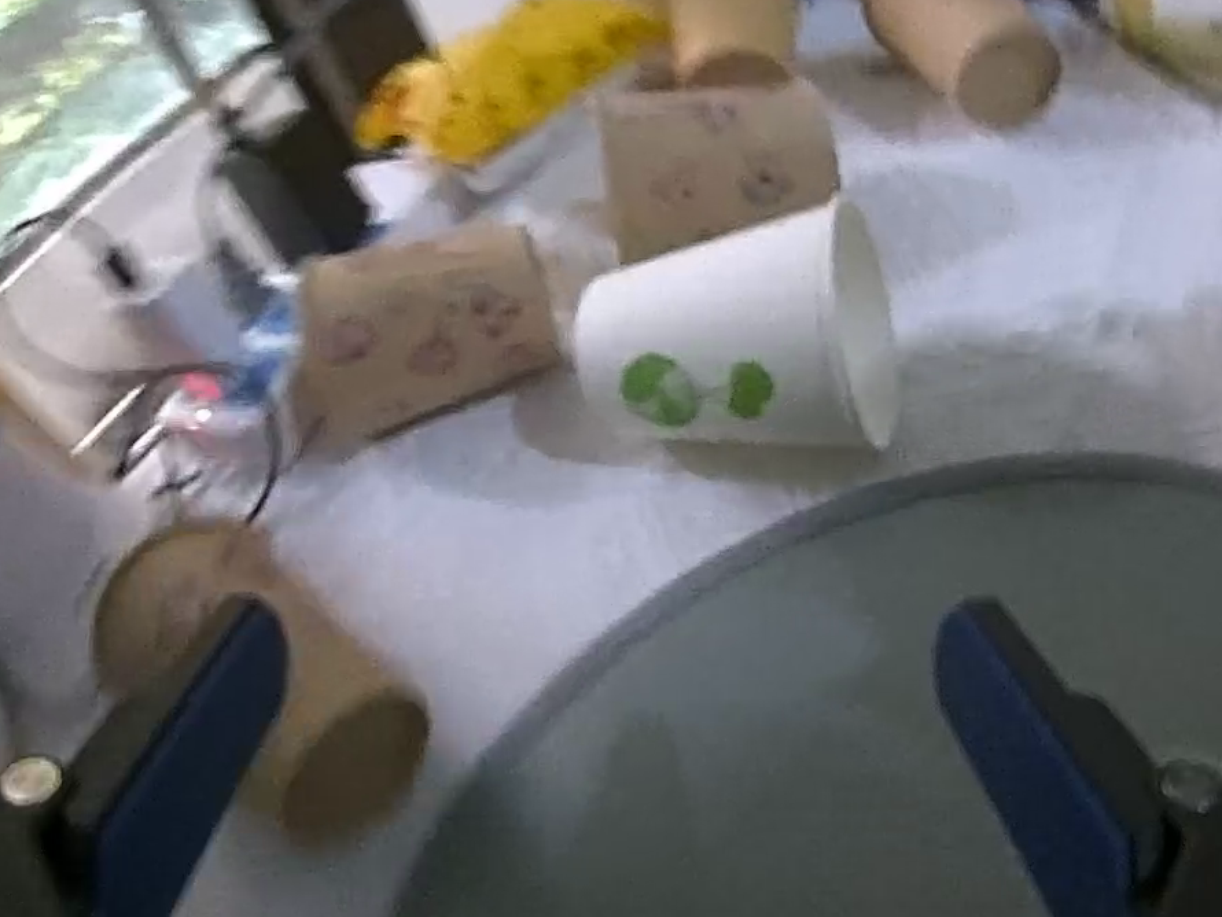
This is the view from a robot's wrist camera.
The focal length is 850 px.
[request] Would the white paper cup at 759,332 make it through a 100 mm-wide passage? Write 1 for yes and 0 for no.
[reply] 1
